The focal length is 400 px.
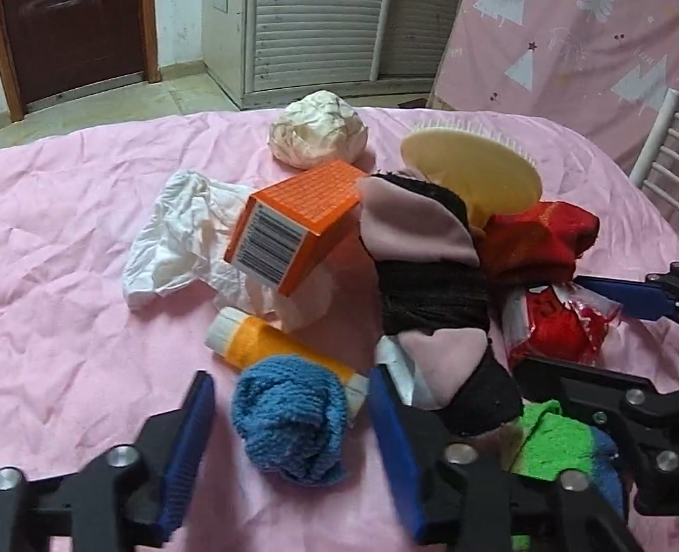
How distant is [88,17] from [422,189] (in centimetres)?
230.0

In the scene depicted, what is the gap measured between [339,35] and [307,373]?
2.020 metres

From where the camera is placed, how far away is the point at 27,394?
106 millimetres

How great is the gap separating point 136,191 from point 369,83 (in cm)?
212.2

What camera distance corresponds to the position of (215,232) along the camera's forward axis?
0.140m

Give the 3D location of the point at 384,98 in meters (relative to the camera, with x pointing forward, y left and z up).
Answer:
(2.087, -0.275, 0.989)

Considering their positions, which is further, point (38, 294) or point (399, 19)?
point (399, 19)

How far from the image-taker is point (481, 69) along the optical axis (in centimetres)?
136.0

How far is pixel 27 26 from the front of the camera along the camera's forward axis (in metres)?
1.281

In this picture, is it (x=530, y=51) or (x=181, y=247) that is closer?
(x=181, y=247)

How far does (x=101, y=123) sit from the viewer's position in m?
1.592

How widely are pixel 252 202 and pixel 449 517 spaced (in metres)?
0.093

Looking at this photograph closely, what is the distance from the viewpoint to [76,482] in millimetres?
58

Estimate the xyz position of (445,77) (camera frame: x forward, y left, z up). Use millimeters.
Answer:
(1508, -468, 829)

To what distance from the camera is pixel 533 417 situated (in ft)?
0.366

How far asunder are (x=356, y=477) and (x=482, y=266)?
9.5cm

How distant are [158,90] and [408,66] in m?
1.437

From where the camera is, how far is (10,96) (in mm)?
1444

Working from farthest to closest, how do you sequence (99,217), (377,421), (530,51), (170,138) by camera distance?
(530,51) → (170,138) → (99,217) → (377,421)

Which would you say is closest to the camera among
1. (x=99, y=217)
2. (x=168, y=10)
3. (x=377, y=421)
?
(x=377, y=421)

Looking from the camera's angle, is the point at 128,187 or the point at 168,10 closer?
the point at 128,187

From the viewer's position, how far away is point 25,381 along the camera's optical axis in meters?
0.109

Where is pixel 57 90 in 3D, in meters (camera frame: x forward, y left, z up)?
(1.652, 1.538, 1.062)
